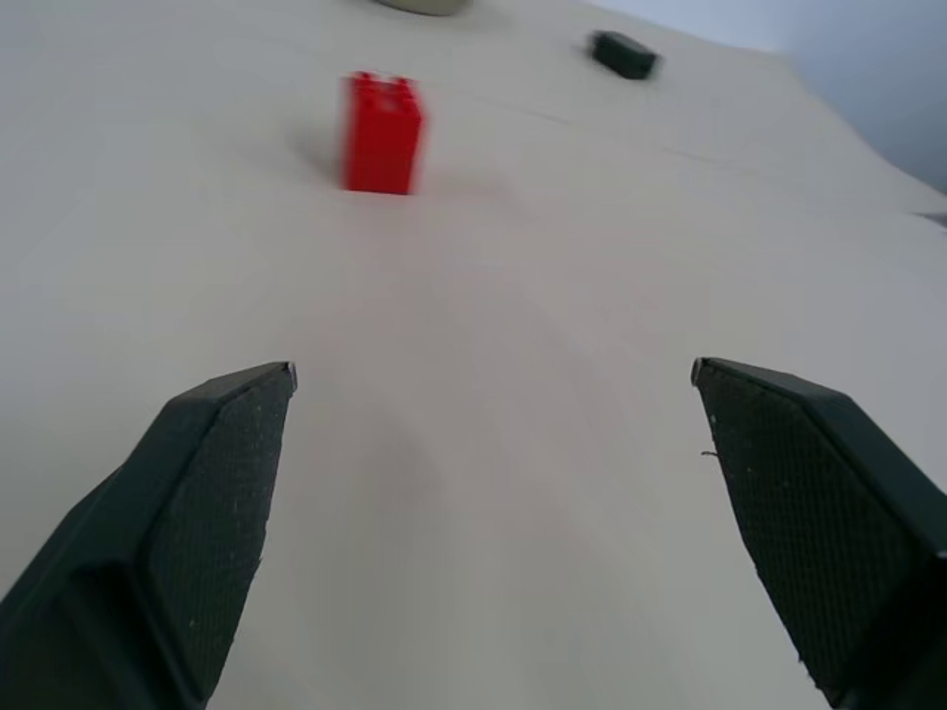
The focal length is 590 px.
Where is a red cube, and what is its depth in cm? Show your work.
Pixel: (382, 133)
Edge pixels: (381, 192), (386, 77)
Span in pixels = √((386 - 381)² + (192 - 77)²) = 115 px
Physical span ≈ 4.7 cm
Distance = focal length · physical span / span in pixels = 590 · 4.7 / 115 = 24.1 cm
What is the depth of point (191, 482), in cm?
6.5
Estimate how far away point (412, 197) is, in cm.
25.8
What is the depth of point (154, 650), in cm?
6.0
